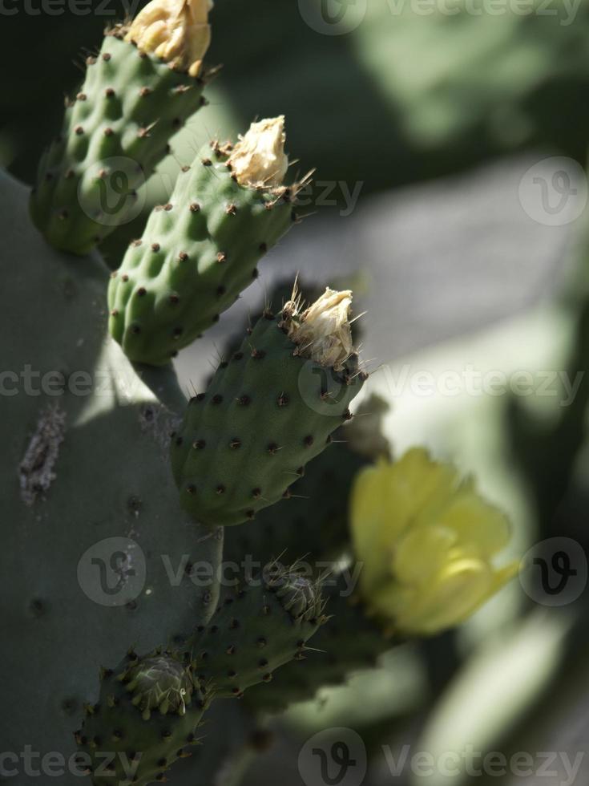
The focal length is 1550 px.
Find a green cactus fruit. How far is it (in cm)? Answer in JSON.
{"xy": [199, 249], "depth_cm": 45.3}
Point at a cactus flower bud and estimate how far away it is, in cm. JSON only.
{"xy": [425, 543], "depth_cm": 52.7}
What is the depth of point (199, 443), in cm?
43.7
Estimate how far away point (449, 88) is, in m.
0.65
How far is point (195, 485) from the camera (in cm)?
44.3
